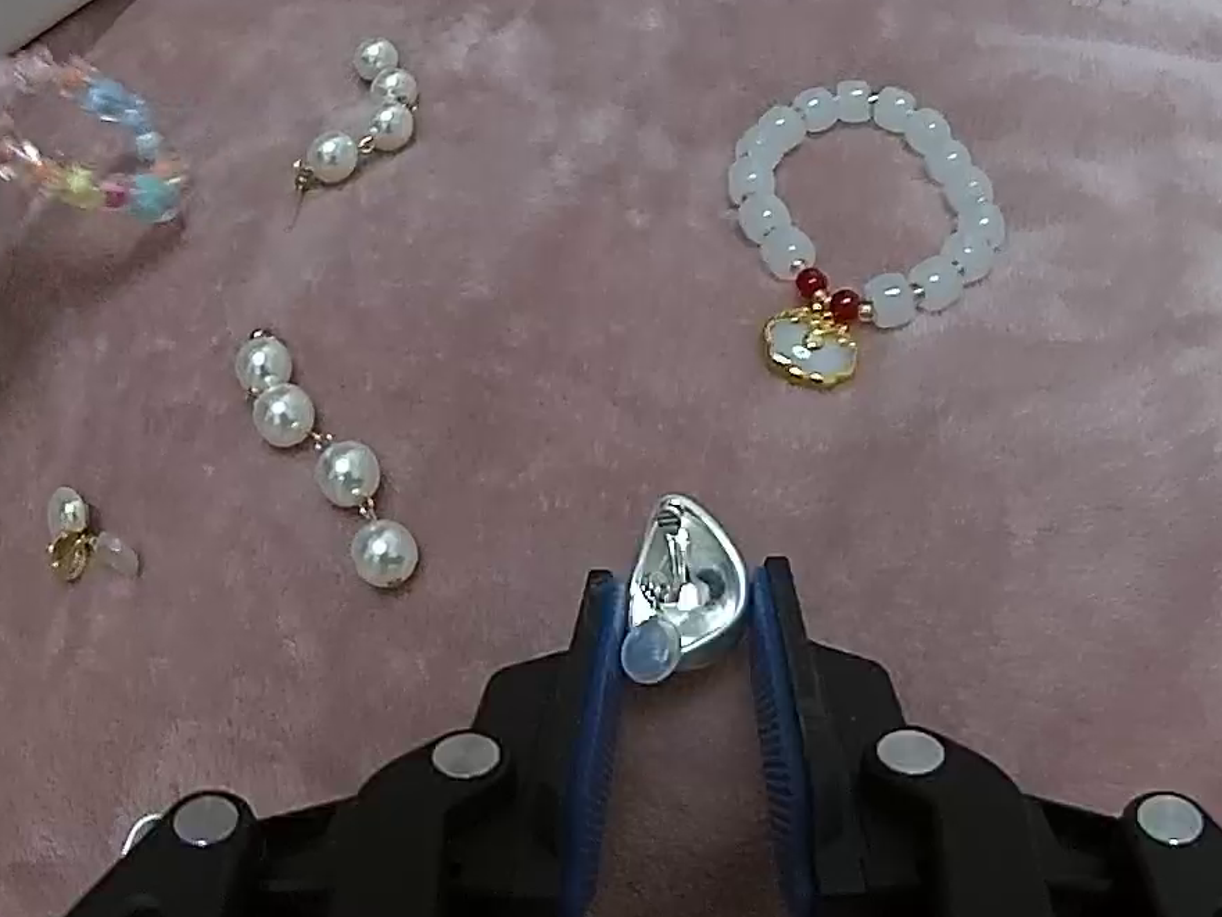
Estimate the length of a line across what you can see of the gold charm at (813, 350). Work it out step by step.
True span: about 1.9 cm
Endpoints: (773, 318), (848, 379)
Apparent span = sqrt((848 - 773)^2 + (379 - 318)^2) = 97 px
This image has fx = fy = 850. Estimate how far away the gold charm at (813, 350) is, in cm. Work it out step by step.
Depth = focal length * true span / apparent span = 850 * 1.9 / 97 = 16.6 cm
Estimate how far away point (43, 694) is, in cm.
12.0
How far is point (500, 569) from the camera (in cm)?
13.8
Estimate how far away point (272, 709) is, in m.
0.12
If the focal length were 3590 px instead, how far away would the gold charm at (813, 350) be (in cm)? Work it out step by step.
Depth = focal length * true span / apparent span = 3590 * 1.9 / 97 = 70.3 cm
